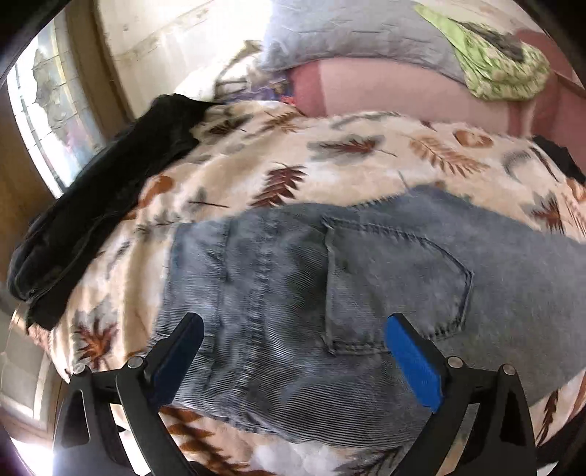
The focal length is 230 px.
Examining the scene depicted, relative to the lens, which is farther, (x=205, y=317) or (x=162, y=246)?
(x=162, y=246)

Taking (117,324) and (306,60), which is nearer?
(117,324)

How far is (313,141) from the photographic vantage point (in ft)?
1.32

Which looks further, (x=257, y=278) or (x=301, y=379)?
(x=257, y=278)

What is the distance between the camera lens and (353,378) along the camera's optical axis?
0.11 metres

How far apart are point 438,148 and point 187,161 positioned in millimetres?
523

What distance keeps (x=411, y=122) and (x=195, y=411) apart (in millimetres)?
646

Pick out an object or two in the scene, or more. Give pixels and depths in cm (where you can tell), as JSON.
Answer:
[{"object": "pink cushion", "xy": [396, 91], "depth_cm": 47.2}, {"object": "black garment", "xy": [91, 204]}, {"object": "stitched patch pocket", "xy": [396, 278], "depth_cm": 15.9}, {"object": "grey quilted pillow", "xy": [359, 33]}, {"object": "green patterned cloth", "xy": [502, 69]}]

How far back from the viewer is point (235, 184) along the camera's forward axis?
0.32 m

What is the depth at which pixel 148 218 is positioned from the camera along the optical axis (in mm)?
298

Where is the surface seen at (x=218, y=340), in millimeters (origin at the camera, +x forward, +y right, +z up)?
(142, -51, -61)

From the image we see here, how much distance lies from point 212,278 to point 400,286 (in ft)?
0.48

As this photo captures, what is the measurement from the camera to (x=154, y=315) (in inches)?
7.14

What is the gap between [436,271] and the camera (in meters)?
0.16

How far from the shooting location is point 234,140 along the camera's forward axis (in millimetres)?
472

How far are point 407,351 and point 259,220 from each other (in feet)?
0.49

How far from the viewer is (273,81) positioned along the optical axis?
0.55 m

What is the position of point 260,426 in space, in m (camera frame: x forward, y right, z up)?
(0.099, -0.018, -0.098)
